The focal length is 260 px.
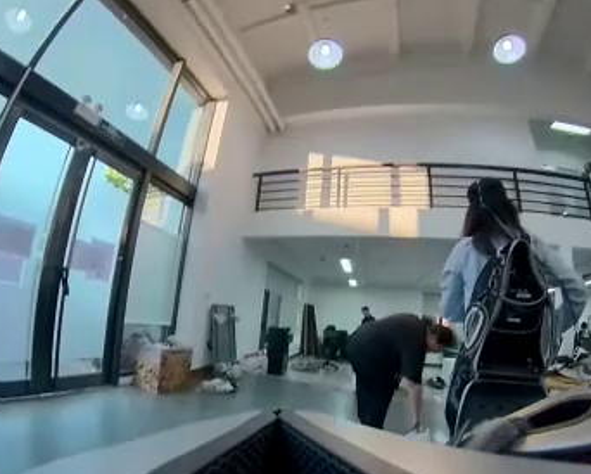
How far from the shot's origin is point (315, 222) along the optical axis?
440.5 cm

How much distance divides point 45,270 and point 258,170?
414.9cm

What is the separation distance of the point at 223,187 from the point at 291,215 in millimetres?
1230

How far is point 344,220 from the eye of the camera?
4.264 m

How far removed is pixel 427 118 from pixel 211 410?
18.748 feet

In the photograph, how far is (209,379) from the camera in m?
3.149

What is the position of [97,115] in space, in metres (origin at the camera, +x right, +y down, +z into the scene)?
(-1.940, -1.317, 2.189)

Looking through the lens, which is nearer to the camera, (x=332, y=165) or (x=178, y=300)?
(x=178, y=300)

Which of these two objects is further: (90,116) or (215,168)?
(215,168)

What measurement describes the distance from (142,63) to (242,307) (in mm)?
4160

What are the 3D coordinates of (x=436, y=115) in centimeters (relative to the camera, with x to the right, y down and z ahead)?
(263.9, -235.9, 460.9)

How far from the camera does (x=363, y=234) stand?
409.8 cm

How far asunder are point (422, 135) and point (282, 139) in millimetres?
2685

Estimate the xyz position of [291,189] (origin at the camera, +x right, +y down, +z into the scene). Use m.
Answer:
(-0.077, -0.898, 4.972)

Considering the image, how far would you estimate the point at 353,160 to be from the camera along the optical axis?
4.787m

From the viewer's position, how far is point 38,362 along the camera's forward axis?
151.5cm

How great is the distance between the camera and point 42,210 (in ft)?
5.723

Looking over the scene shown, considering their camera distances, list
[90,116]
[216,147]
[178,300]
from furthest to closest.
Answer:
[216,147] > [178,300] > [90,116]

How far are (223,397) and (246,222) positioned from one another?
3.078 meters

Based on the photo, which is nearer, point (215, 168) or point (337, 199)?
point (215, 168)

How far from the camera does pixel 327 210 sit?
441.9 centimetres

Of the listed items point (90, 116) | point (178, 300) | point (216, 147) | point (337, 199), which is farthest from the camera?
point (337, 199)

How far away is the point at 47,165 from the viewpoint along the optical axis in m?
1.788
